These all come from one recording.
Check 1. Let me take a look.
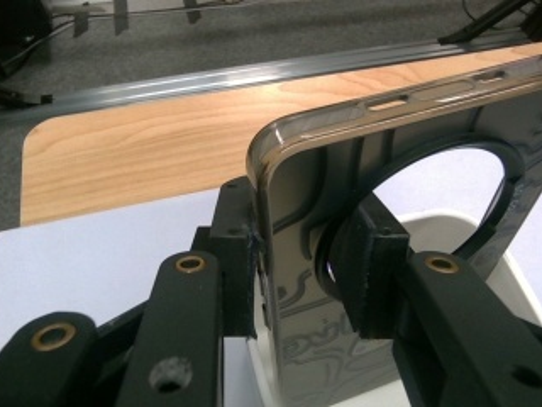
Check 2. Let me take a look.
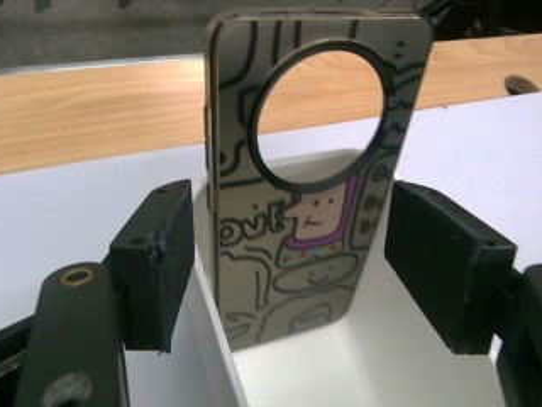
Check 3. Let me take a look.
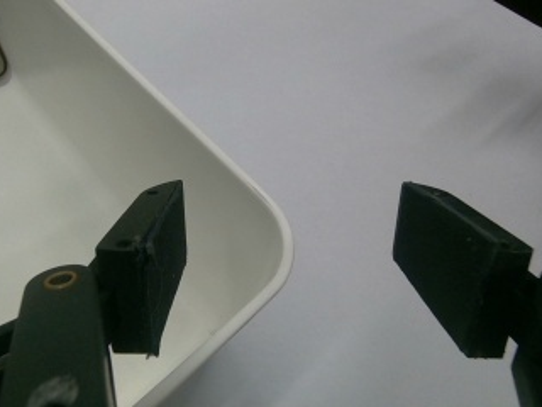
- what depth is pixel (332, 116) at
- roughly 0.30 m
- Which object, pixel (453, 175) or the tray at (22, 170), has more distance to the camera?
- pixel (453, 175)
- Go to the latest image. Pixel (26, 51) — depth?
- roughly 0.19 m
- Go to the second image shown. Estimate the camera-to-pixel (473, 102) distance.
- roughly 0.36 m
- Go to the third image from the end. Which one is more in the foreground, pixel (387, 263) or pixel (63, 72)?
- pixel (387, 263)
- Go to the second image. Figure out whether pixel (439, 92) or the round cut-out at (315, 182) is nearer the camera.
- the round cut-out at (315, 182)
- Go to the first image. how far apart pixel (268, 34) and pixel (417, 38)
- roughly 0.55 m
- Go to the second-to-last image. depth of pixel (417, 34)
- roughly 0.12 m
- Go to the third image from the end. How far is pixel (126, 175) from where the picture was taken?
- roughly 0.27 m
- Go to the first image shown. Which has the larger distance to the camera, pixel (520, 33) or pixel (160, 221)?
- pixel (520, 33)
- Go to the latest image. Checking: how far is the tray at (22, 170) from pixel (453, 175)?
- roughly 0.30 m
